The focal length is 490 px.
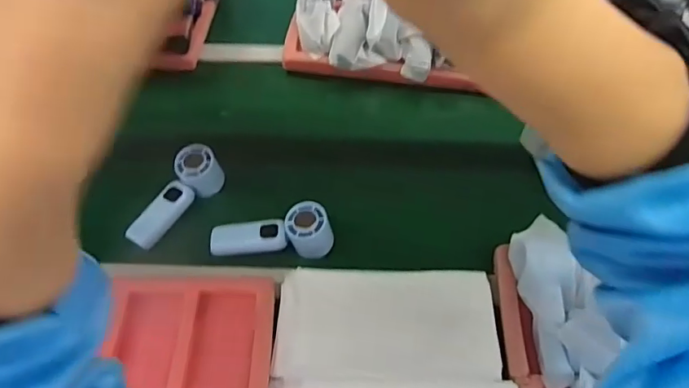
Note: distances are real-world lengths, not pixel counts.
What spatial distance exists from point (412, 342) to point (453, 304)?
0.215 feet

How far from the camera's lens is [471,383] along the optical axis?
20.91 inches

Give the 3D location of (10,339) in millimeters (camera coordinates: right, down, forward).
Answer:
(-155, 67, 226)

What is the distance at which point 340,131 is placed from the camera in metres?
0.928

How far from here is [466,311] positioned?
545mm

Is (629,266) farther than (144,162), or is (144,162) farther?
(144,162)

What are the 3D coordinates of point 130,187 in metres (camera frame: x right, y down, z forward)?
(-0.405, -0.012, 0.923)

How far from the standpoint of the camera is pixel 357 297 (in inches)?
22.94

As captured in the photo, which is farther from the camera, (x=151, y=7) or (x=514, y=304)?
(x=514, y=304)

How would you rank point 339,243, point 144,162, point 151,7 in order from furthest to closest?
point 144,162
point 339,243
point 151,7

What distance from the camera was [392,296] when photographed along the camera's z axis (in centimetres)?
57.7

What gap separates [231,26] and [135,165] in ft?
1.137

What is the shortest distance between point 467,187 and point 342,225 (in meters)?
0.217

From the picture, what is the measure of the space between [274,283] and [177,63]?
454mm

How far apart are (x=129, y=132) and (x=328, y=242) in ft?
1.614

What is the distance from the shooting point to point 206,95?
0.908 meters

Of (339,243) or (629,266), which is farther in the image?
(339,243)

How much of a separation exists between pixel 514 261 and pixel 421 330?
137mm

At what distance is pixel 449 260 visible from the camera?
749 millimetres

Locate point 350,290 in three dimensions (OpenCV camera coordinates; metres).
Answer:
(0.007, 0.116, 0.584)

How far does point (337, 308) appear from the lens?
583mm

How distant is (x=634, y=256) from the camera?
0.733 ft

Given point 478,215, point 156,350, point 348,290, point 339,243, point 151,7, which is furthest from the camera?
point 339,243
